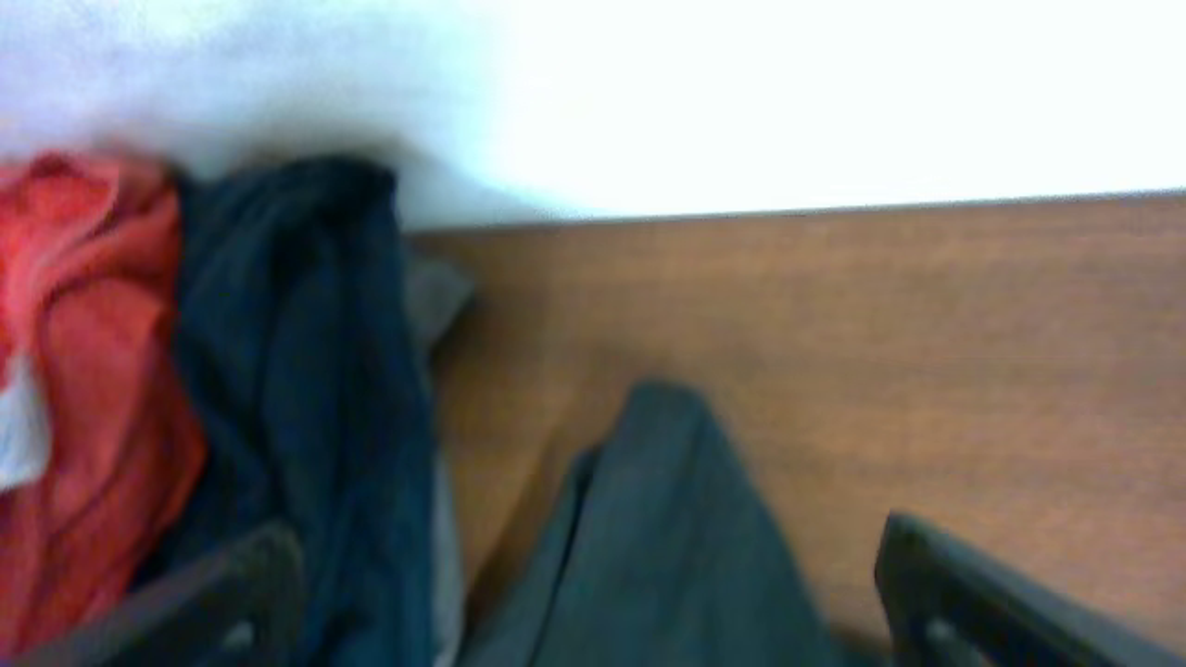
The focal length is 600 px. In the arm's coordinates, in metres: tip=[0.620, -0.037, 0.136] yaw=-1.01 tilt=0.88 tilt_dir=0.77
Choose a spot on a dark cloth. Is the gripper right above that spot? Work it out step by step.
Dark cloth: at (293, 354)
Spot straight below the gripper: (686, 571)
Error right in the image ~ -0.122 m
Error up in the image ~ 0.069 m
Image right, in the arm's axes = (cos(yaw), sin(yaw)) = (cos(-1.01), sin(-1.01)) = (0.532, -0.847)
Image up, in the arm's axes = (-sin(yaw), cos(yaw)) = (0.847, 0.532)
Move = error right * image right + error up * image up = -0.122 * (0.532, -0.847) + 0.069 * (0.847, 0.532) = (-0.006, 0.140) m
New position = tip + move = (0.620, -0.037) + (-0.006, 0.140) = (0.614, 0.103) m
Distance to move = sqrt((-0.006)**2 + 0.140**2) = 0.140 m
Lined up (within 0.02 m)? 0.140 >= 0.02, so no
